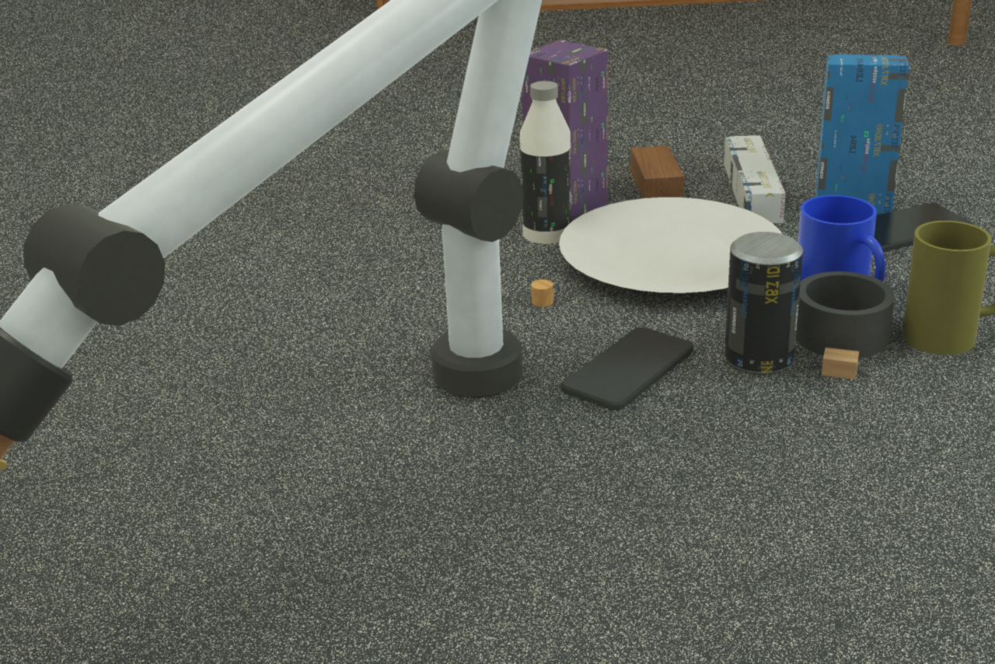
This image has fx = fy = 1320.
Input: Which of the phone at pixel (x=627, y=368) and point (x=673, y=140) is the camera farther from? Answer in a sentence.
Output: Point (x=673, y=140) lies farther out.
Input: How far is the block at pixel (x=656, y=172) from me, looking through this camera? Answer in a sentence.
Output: Its depth is about 1.61 m.
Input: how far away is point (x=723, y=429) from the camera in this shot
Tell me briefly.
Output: Somewhere near 1.17 m.
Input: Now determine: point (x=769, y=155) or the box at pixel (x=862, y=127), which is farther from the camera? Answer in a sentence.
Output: Point (x=769, y=155) sits farther back.
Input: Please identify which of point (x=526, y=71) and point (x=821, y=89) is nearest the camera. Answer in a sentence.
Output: Point (x=526, y=71) is in front.
